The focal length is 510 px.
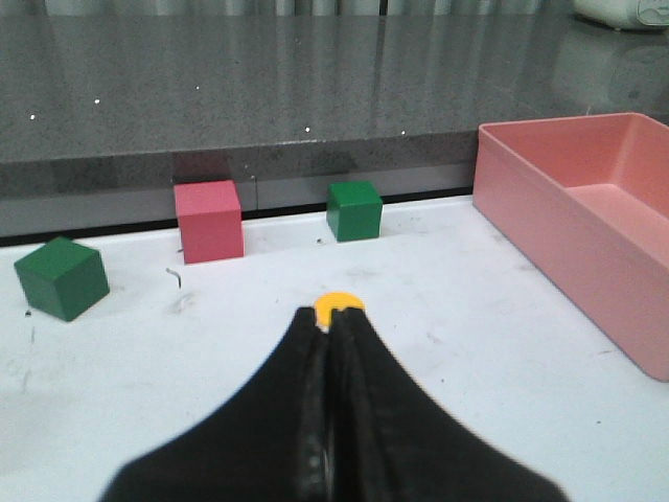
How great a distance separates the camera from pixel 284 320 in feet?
1.490

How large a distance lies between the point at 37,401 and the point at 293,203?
322 millimetres

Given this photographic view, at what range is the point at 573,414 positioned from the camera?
387 millimetres

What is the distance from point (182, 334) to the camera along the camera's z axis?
434 millimetres

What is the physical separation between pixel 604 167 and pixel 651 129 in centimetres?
6.9

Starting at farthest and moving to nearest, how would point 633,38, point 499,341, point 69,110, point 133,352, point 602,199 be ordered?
point 633,38 → point 602,199 → point 69,110 → point 499,341 → point 133,352

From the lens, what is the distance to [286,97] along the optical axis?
0.659m

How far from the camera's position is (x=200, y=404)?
0.377 m

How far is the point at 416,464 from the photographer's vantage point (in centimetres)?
6.2

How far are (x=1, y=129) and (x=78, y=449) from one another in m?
0.359

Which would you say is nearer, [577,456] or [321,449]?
[321,449]

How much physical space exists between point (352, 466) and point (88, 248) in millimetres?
428

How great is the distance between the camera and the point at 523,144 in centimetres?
61.4

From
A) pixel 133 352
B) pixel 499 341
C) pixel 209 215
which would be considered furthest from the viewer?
pixel 209 215

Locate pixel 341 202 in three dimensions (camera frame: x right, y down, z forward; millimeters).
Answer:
(6, -27, 536)

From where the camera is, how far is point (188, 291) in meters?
0.480

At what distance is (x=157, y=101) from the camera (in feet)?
2.036

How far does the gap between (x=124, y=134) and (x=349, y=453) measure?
0.527 meters

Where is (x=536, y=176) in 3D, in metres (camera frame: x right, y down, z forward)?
(0.196, -0.050, 0.502)

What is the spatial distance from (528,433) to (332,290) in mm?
206

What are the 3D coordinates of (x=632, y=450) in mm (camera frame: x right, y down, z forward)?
(210, 157, 365)

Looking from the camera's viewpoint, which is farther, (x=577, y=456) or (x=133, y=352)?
(x=133, y=352)

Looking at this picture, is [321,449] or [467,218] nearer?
[321,449]
